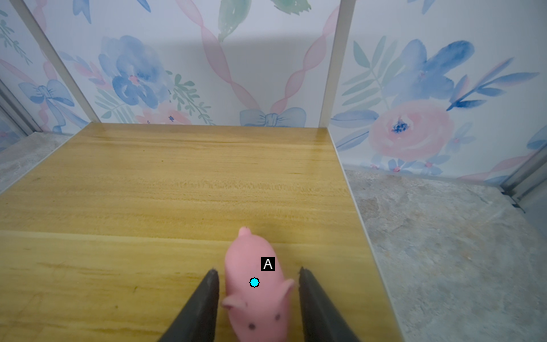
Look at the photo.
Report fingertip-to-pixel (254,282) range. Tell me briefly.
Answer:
The separation between the fingertips and pixel (254,282) measures 0.012 meters.
